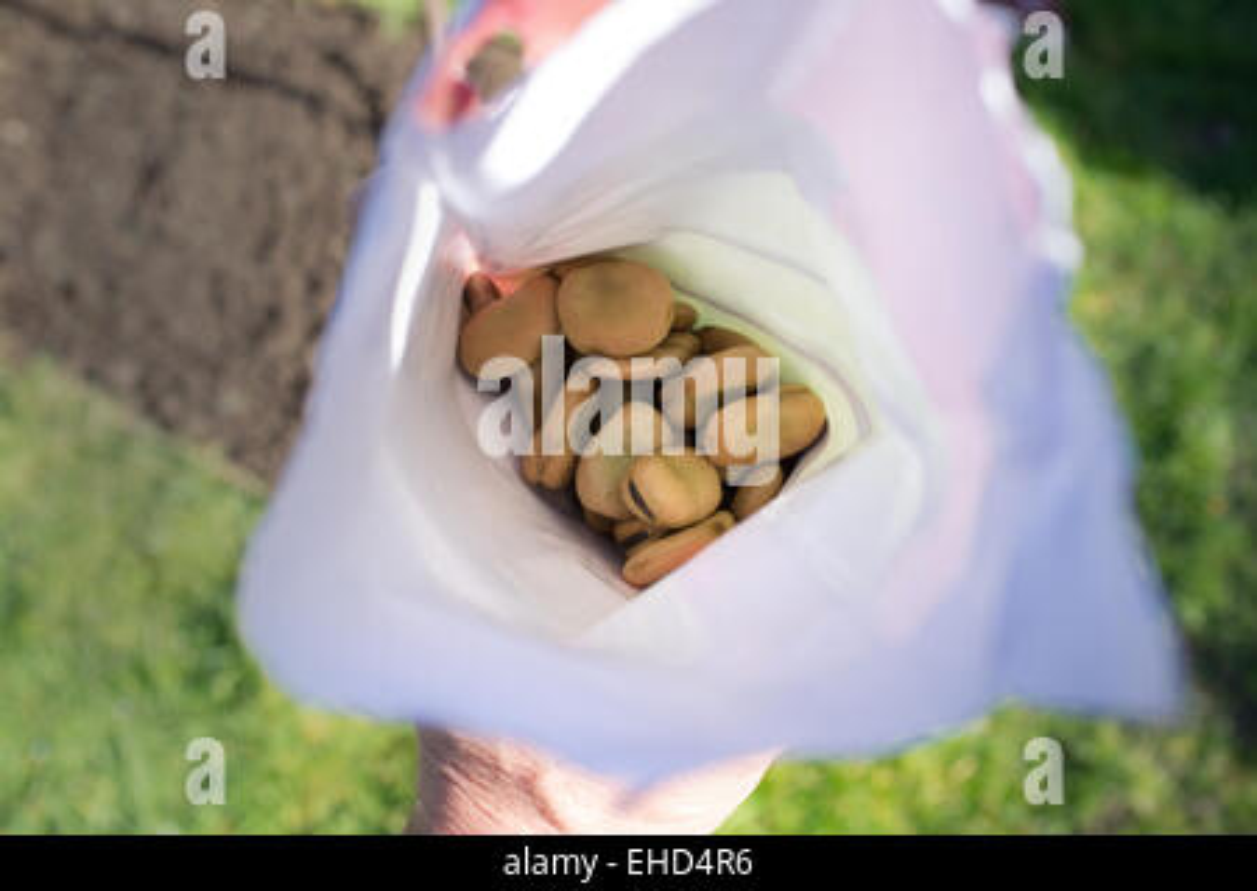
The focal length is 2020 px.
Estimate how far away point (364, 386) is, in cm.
40.0
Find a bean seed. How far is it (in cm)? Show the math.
Location: (671, 490)
Edges: (621, 490), (719, 490)
Apparent size = 719 - 621 = 98 px
Actual size ≈ 2.1 cm
Distance from the camera = focal length · actual size / apparent size = 2020 · 2.1 / 98 = 43.3 cm
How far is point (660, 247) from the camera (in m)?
0.468
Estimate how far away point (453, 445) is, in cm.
43.8
